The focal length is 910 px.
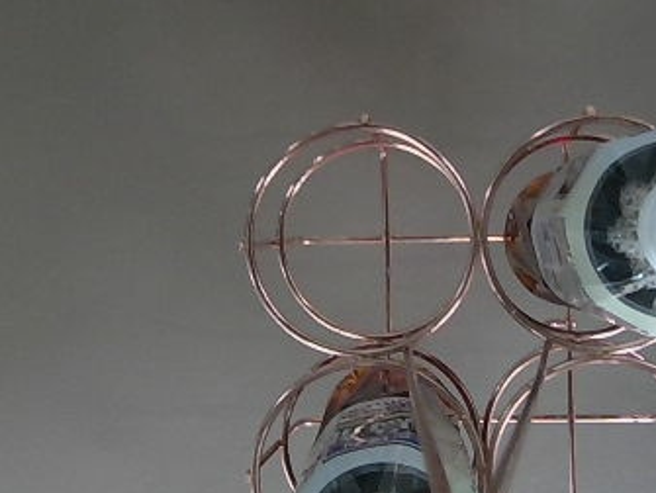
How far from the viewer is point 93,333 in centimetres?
54.4

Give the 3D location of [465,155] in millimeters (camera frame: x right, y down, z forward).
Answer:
(78, -52, 514)

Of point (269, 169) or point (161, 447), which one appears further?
point (161, 447)

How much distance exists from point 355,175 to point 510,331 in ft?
0.427

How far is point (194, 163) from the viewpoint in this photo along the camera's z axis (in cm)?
52.2

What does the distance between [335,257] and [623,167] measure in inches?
10.95

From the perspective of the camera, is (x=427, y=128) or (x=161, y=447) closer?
(x=427, y=128)

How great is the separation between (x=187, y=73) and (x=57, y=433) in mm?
226

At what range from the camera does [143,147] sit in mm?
521

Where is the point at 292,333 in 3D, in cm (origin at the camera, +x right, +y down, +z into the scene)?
(-2.0, 5.0, 53.2)

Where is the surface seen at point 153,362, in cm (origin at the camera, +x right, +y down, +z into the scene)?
(-10.1, 6.8, 54.6)

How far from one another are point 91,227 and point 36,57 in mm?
98

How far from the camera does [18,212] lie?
1.744ft

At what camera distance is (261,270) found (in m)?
0.533

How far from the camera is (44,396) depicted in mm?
552

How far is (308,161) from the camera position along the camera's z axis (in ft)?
1.705

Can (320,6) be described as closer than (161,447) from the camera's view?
Yes

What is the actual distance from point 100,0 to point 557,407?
351mm

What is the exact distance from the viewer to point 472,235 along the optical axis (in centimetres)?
51.2

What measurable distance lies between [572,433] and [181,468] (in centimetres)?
23.5

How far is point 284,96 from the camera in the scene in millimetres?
512
